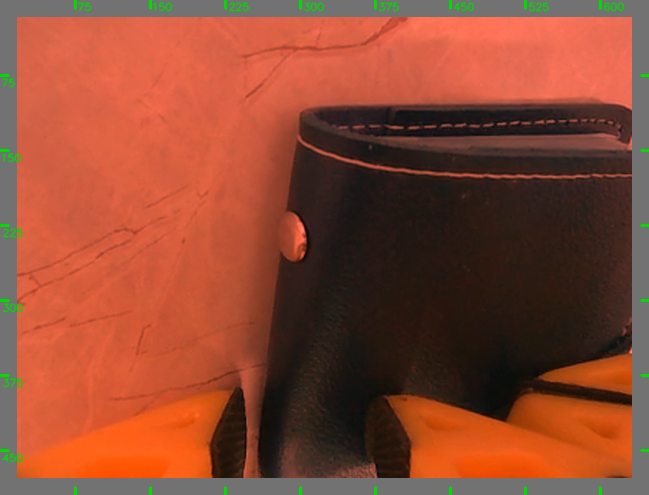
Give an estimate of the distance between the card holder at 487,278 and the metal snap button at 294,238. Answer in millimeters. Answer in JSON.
{"value_mm": 30}
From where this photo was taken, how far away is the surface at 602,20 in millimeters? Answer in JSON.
{"value_mm": 98}
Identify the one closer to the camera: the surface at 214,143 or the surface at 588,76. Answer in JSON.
{"value": "surface at 214,143"}
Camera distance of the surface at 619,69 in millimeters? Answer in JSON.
{"value_mm": 106}
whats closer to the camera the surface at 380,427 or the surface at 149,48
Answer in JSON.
{"value": "surface at 149,48"}
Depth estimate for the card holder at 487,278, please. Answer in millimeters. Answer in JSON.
{"value_mm": 86}
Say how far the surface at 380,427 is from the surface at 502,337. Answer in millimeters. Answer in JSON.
{"value_mm": 25}
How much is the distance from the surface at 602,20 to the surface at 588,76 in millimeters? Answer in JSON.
{"value_mm": 10}
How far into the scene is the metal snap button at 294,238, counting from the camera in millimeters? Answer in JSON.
{"value_mm": 78}
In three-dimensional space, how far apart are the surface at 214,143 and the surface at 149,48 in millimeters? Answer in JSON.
{"value_mm": 15}
